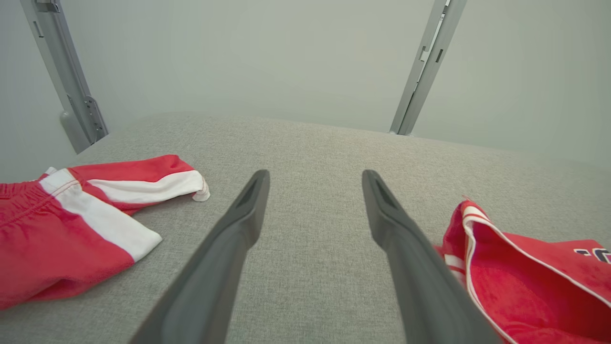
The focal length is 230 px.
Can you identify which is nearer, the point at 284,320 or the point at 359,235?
the point at 284,320

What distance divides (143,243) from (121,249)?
0.050ft

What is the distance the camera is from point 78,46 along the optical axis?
2.081 ft

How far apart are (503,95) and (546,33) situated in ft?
0.589

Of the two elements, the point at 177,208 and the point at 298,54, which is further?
the point at 298,54

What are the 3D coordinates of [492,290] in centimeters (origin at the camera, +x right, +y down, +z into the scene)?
(14.8, 10.0, 17.6)

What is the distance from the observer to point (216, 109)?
736 millimetres

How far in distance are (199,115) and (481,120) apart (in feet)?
2.669

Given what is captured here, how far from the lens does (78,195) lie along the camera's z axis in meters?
0.188

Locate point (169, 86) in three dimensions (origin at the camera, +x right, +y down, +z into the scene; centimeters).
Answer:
(-40.9, -23.6, 69.9)

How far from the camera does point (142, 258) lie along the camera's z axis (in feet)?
0.625

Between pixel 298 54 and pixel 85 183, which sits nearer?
pixel 85 183

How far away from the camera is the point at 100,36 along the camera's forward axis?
0.619 m

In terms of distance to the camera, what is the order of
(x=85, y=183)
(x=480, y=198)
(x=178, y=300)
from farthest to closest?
(x=480, y=198) > (x=85, y=183) > (x=178, y=300)

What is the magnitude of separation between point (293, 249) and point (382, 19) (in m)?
0.620

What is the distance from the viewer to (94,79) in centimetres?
69.0

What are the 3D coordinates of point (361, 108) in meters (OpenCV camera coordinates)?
(0.177, -0.173, 0.723)

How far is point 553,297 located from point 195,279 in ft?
0.842

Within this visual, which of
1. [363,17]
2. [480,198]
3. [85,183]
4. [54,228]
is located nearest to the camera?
[54,228]

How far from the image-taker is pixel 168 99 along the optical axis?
2.376ft

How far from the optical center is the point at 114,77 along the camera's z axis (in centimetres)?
68.5

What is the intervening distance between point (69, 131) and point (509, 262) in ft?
3.088

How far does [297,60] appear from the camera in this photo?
64.9cm
